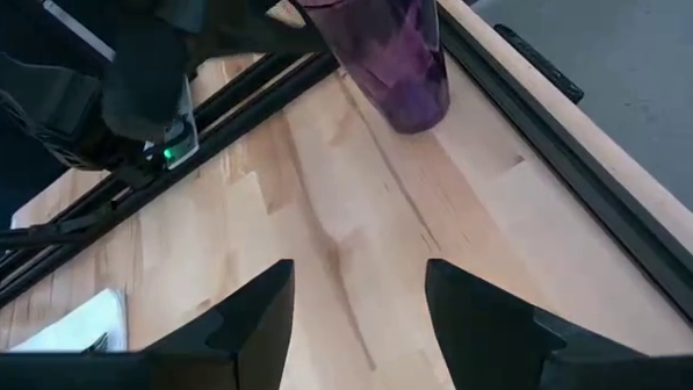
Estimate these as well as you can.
planar TCP move to the cup located at column 397, row 56 - Right: 40 mm; up: 63 mm.
end effector to the cup located at column 397, row 56 axial - 179 mm.
